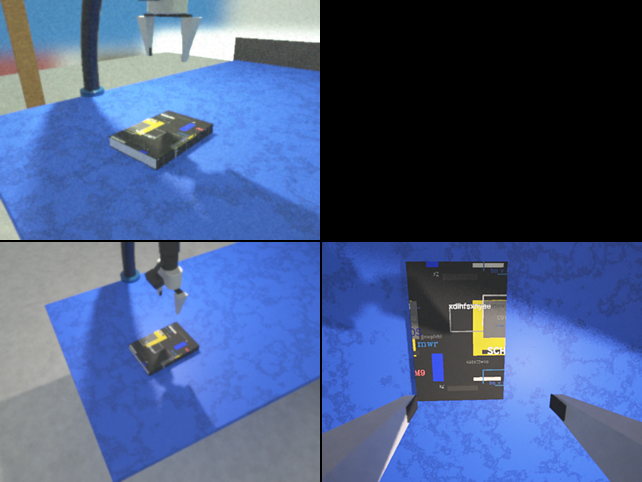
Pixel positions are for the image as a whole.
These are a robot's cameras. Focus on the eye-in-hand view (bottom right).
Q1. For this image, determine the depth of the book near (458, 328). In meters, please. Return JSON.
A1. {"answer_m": 0.267}

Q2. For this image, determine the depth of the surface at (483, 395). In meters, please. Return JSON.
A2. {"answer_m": 0.293}

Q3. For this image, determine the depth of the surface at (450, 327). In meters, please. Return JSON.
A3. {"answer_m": 0.266}

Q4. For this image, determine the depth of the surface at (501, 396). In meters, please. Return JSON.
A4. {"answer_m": 0.297}

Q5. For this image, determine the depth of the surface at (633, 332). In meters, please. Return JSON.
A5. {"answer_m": 0.322}

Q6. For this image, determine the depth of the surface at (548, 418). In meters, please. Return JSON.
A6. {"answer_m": 0.342}

